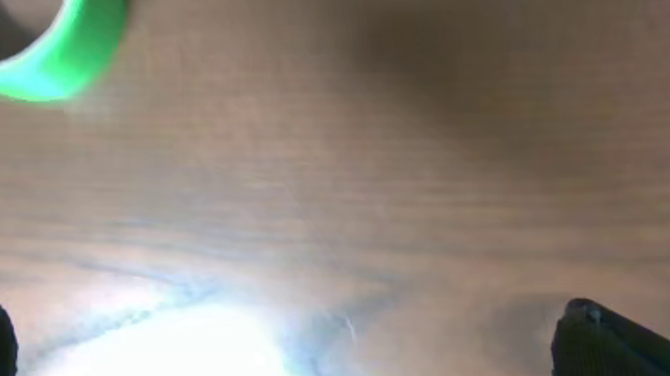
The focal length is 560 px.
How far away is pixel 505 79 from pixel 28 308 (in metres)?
0.251

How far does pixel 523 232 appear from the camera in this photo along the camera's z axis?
266 mm

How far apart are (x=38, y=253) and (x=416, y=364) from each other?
18.5cm

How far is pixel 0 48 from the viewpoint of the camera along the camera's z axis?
10.16 inches

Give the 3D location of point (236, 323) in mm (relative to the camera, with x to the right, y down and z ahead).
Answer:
(-46, 63, 261)

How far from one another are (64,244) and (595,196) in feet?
0.817

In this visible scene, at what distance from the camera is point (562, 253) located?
0.267 meters

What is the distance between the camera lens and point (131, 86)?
0.854 ft

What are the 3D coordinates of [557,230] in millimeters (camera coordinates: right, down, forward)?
(100, 19, 267)

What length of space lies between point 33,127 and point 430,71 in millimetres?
195

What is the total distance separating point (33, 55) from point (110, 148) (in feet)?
0.200

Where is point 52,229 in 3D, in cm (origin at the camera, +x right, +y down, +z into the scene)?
(-13.6, 2.0, 25.9)

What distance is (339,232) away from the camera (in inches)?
10.37

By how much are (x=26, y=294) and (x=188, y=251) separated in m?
0.081

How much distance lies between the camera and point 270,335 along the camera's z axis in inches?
10.31

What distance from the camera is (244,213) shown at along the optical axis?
0.859 ft

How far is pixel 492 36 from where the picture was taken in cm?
26.6

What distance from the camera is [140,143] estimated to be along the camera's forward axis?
0.854ft
